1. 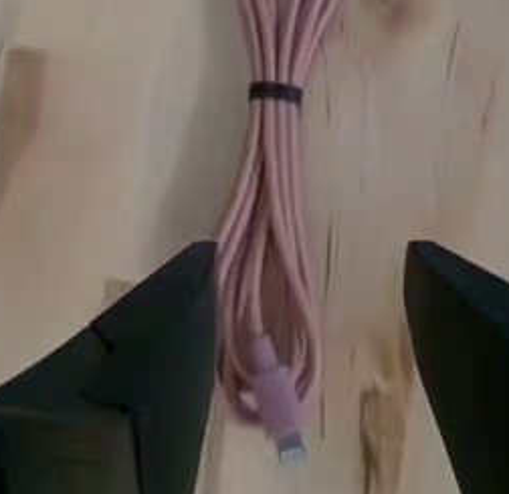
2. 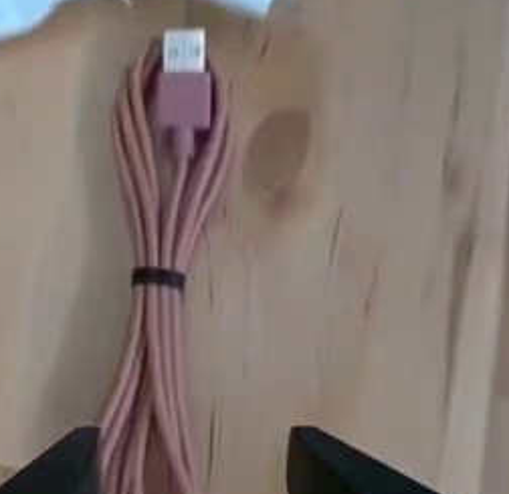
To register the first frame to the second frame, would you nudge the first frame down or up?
down
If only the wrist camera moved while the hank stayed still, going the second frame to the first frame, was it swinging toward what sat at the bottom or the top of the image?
the bottom
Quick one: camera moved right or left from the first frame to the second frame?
right
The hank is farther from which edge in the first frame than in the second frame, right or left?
left
